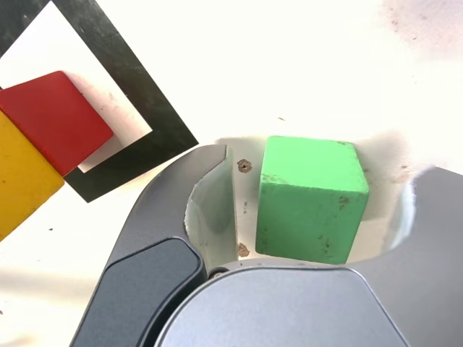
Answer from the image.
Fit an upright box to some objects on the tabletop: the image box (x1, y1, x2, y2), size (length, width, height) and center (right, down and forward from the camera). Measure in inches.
- green cube: [256, 137, 369, 264]; [1.5, 1.5, 1.7]; [1.3, 0.3, 5.0] in

